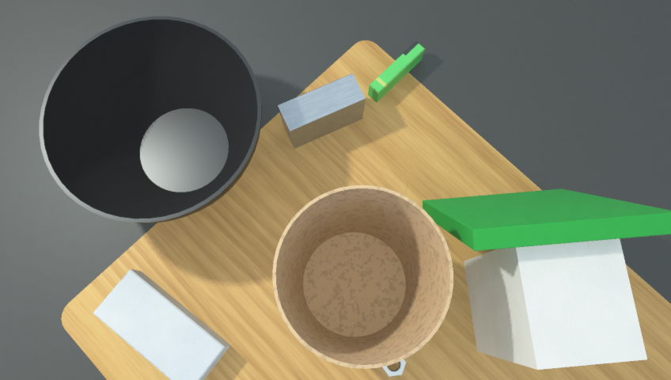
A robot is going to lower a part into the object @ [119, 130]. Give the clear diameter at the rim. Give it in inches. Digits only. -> 6
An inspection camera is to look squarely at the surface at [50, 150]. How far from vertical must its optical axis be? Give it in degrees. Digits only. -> 82
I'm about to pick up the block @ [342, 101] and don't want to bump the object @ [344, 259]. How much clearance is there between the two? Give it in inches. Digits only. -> 3
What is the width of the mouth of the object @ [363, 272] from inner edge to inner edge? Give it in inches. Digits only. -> 4
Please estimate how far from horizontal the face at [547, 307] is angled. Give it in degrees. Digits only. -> 0
